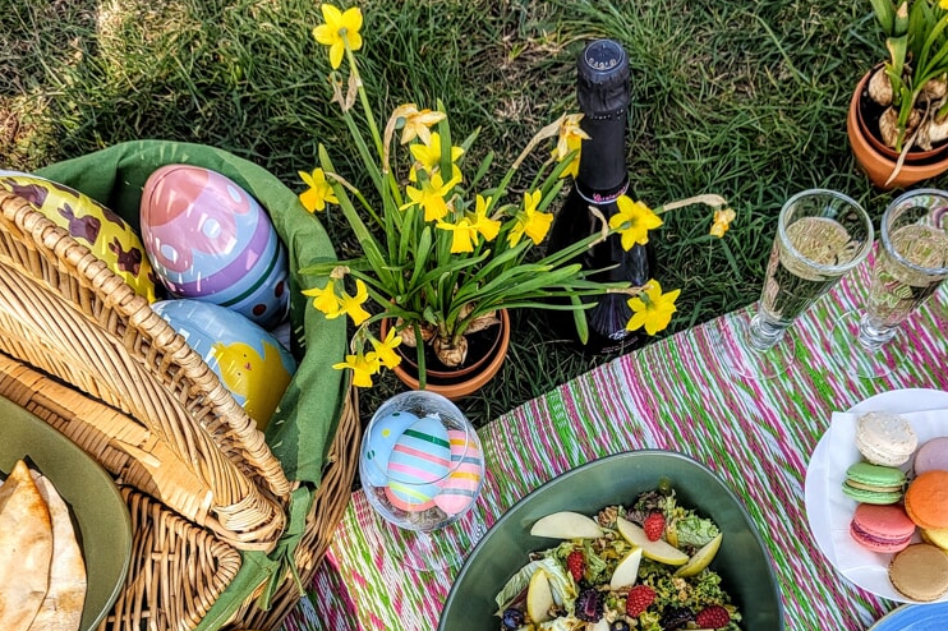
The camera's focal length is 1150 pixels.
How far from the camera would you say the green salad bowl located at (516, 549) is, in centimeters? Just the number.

84.8

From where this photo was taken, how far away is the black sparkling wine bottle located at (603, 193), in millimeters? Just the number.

838

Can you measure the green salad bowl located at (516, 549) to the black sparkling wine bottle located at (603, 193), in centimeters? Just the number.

26.9

